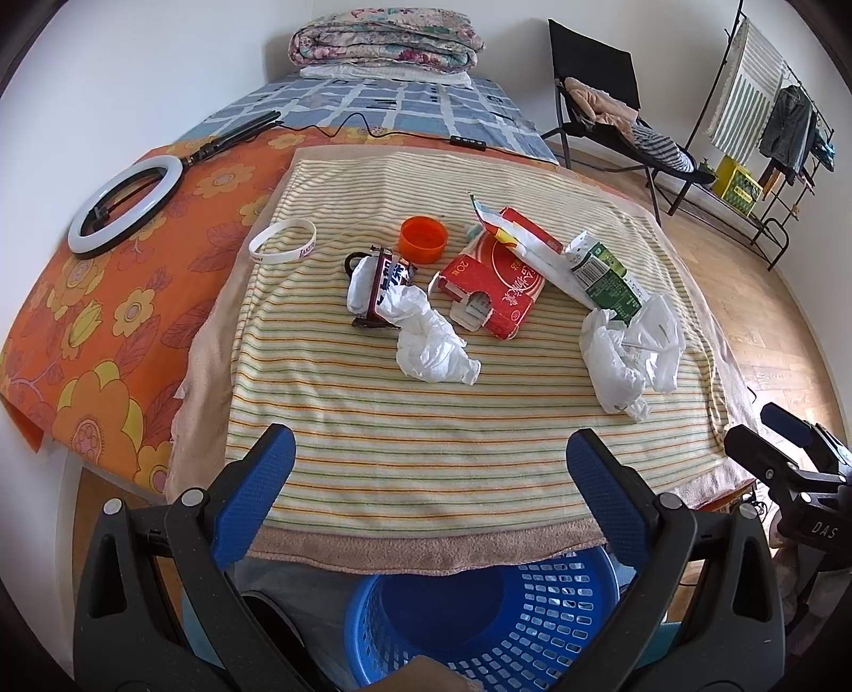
nearest pick (the striped towel at pixel (398, 457), the blue basket) ... the striped towel
the orange cap grasp width ... 4.6 cm
lens-to-orange cap distance ... 32.4 cm
